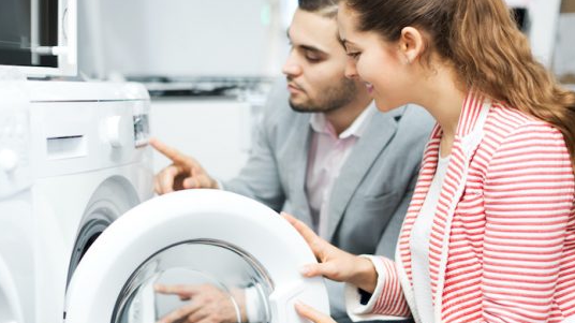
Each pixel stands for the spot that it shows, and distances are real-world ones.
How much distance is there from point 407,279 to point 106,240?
52 centimetres

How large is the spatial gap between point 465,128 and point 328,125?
723mm

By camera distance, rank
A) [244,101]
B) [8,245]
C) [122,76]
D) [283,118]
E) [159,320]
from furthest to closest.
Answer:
[122,76]
[244,101]
[283,118]
[159,320]
[8,245]

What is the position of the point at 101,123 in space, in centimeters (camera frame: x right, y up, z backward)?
(-32, 6, -148)

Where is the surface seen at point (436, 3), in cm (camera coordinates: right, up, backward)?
(23, 24, -136)

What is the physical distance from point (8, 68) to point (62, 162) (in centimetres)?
26

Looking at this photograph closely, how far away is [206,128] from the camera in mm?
3233

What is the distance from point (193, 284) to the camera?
1.64 metres

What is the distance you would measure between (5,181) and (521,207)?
2.24 feet

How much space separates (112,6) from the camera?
3885 mm

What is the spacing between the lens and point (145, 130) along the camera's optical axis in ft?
5.77

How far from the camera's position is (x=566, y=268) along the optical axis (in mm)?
1264

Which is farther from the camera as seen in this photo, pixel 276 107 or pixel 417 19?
pixel 276 107

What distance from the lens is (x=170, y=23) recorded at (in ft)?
13.1

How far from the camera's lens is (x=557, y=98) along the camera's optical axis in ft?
4.21

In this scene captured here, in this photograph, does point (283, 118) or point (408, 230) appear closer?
point (408, 230)

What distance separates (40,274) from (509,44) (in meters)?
0.77

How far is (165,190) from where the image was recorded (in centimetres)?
183

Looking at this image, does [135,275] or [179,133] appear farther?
[179,133]

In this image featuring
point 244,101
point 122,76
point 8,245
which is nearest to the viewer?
point 8,245

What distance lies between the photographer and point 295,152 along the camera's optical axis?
2022 mm

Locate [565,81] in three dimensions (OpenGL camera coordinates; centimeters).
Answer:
(97, 28, -307)

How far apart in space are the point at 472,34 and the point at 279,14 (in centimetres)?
388
